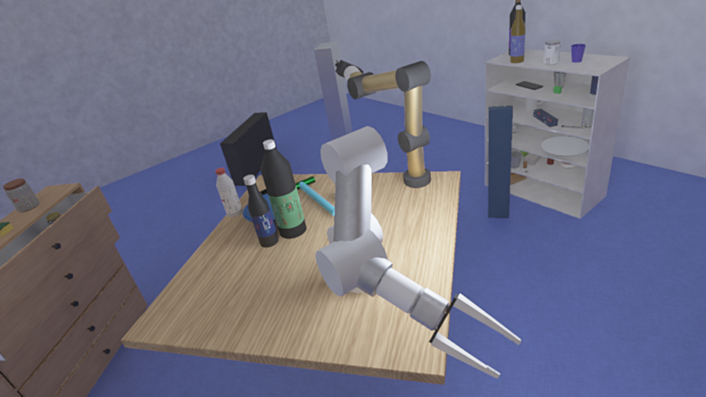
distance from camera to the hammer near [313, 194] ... 1.5 metres
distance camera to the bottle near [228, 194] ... 1.5 metres
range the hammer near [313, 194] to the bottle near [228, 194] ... 0.3 metres
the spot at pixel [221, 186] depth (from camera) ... 1.5 metres
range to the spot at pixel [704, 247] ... 2.2 metres
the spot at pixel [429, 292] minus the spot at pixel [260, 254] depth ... -0.5 metres
